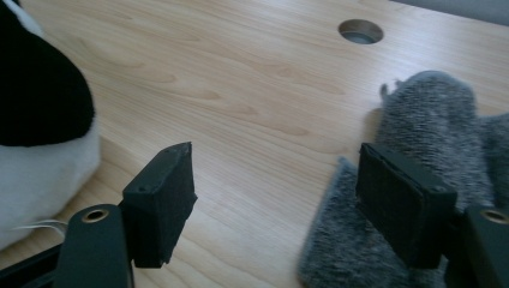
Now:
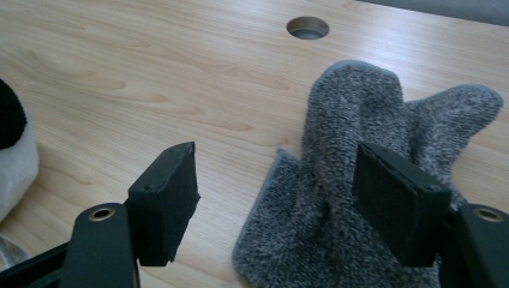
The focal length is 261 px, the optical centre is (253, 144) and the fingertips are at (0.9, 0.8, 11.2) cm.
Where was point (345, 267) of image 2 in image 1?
out of view
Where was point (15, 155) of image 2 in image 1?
[83, 146]
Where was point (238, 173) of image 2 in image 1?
[297, 179]
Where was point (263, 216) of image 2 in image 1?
[331, 228]
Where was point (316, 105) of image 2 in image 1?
[396, 116]
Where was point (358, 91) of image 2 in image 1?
[446, 105]
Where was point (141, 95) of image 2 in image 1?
[192, 90]
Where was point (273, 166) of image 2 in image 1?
[334, 175]
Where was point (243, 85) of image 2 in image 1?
[296, 87]
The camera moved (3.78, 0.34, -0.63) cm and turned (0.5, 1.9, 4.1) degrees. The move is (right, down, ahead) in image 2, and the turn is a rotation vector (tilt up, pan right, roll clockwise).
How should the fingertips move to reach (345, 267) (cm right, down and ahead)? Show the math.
Same point in image 1: out of view, so can't triangulate
Depth: about 12.3 cm
Right of the camera = (x - centre x) * depth / focal length = (345 - 253) * 12.3 / 261 = 4.3 cm
Down from the camera = (y - centre y) * depth / focal length = (267 - 144) * 12.3 / 261 = 5.8 cm
Offset = (right, down, depth) - fingertips = (4.3, 5.8, 12.3) - (0.9, 0.8, 11.2) = (3.4, 5.0, 1.1) cm
Between the fingers? no
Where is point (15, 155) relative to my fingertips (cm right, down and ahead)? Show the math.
Same point in image 1: (83, 146)
Lens distortion: small
Without the rotation = (83, 146) rotated by (-0.5, -1.9, -4.1) degrees = (71, 161)
Shift in x = 71 - 15 = 56 px
Pixels from centre = 71 - 253 = -182 px
Depth = (focal length * move right - pixels from centre * move ahead) / shift = (261 * 3.78 - (-182) * (-0.63)) / 56 = (986.58 - 114.66) / 56 = 871.92 / 56 = 15.6 cm
Right of the camera: about -14.4 cm
Down from the camera: about 0.6 cm
Offset = (right, down, depth) - fingertips = (-14.4, 0.6, 15.6) - (0.9, 0.8, 11.2) = (-15.3, -0.2, 4.4) cm
Between the fingers? no
